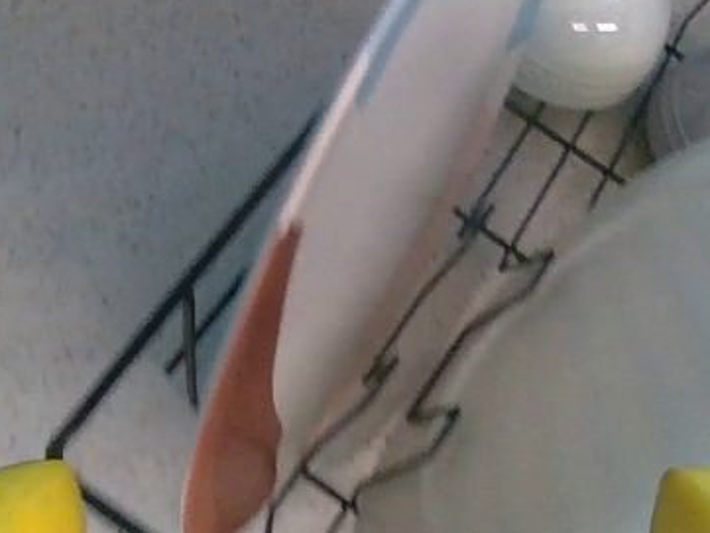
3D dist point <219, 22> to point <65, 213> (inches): 5.4
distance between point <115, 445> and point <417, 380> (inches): 5.6
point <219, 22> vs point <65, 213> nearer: point <65, 213>
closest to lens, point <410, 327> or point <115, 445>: point <115, 445>
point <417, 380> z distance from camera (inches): 14.9
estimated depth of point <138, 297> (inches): 14.1
